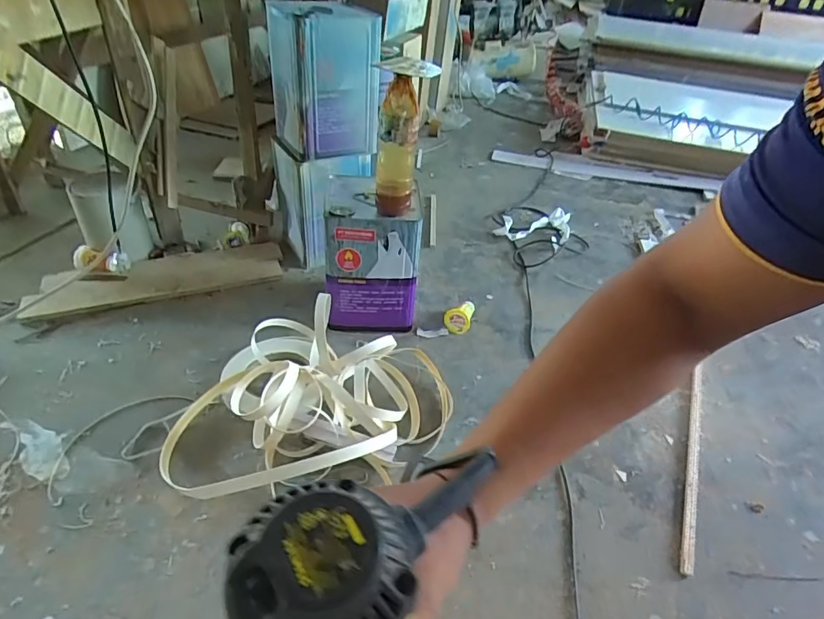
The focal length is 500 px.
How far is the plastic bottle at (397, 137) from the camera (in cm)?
110.9
